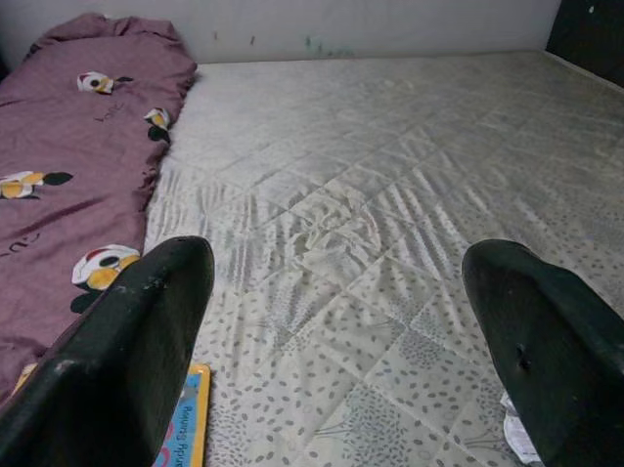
(1) So how far away from us is the spot at pixel <372, 152> in this picture in cm? Write numbers in words.
Solution: eighty-three centimetres
(2) So how far away from us is the spot at pixel <34, 307> in this picture in cm? Write numbers in words.
Solution: forty-nine centimetres
(3) So how far away from us is the spot at pixel <194, 409> in this picture in cm? Write numbers in words.
Solution: forty centimetres
(4) So how far away from us is the spot at pixel <259, 298> in this picture in cm? Write numbers in words.
Solution: fifty-three centimetres
(5) So how far away from us is the spot at pixel <546, 218> in this picture in cm? Write numbers in words.
Solution: sixty-six centimetres
(6) So how far away from us is the spot at pixel <541, 438> in this picture in cm? Write numbers in words.
Solution: seven centimetres
(7) Give me the depth of the spot at pixel <574, 94>. [cm] Write numbers in words.
Solution: one hundred eight centimetres
